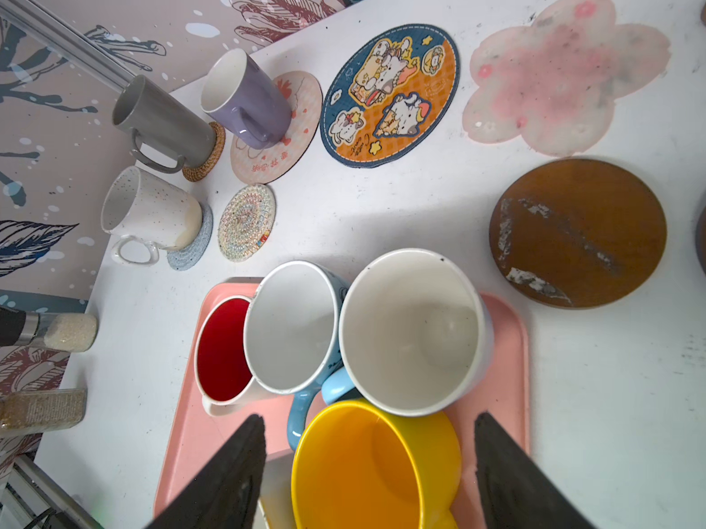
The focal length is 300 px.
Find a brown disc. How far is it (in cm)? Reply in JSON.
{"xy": [578, 233], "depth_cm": 22.1}
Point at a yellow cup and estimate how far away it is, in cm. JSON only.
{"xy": [373, 466], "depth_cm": 24.0}
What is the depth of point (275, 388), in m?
0.193
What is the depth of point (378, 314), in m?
0.210
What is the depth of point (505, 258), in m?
0.240
